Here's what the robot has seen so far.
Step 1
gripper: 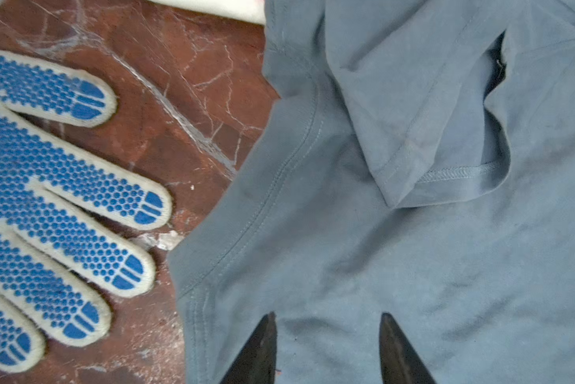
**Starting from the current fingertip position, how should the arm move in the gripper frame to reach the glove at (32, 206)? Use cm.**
Left: 17.3 cm / up: 0.4 cm / forward: 7.4 cm.

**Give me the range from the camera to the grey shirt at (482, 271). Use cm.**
19.1 cm.

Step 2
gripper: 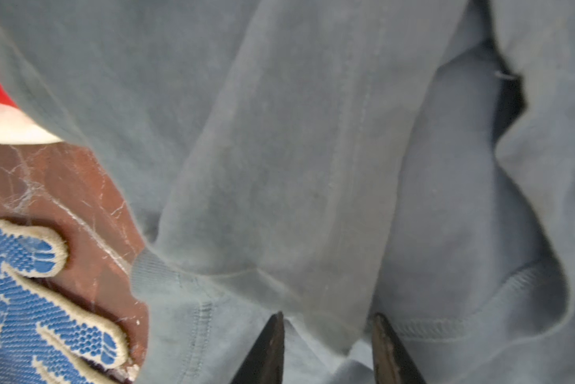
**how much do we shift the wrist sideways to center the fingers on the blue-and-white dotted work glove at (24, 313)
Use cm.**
Left: 21.3 cm.

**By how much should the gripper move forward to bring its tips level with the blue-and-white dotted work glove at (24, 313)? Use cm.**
6.9 cm.

